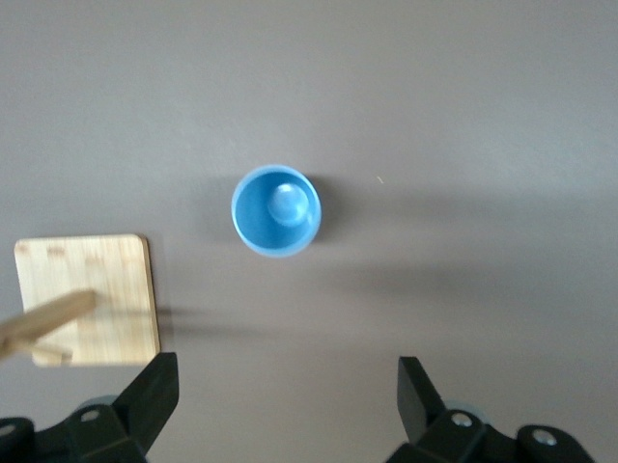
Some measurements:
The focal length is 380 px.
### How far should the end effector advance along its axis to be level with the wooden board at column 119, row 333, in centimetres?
28.4

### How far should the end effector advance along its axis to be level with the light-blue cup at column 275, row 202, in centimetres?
27.3

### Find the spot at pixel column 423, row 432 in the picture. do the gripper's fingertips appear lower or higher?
higher

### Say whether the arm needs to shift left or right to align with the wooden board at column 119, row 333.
left

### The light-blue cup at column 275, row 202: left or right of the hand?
left

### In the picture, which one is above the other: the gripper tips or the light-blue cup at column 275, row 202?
the light-blue cup at column 275, row 202

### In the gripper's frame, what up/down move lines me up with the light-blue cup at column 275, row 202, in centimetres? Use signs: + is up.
7.7

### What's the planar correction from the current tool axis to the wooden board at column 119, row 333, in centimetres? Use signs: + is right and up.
[-22.6, -8.2]

